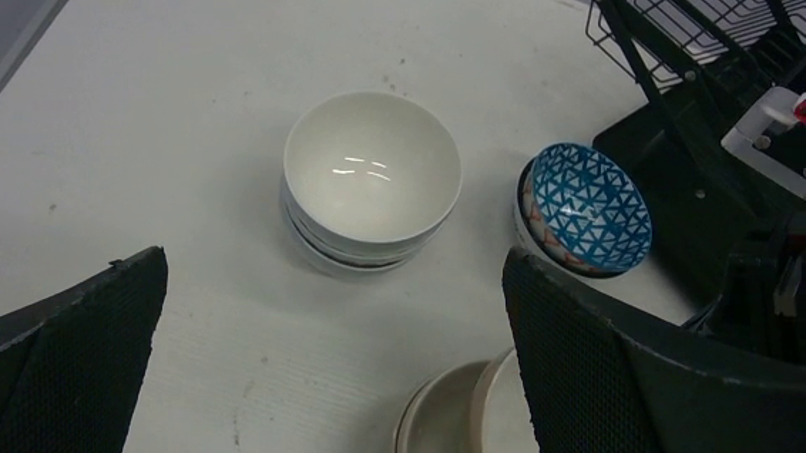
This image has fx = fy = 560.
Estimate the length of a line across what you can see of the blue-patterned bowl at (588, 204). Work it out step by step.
Real size ≈ 11.5 cm
Opposite edges: (536, 158), (637, 263)
Size in the image = √((637 − 536)² + (263 − 158)²) = 146 px
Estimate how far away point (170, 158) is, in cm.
44.8
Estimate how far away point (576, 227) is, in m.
0.49
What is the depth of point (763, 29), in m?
0.62
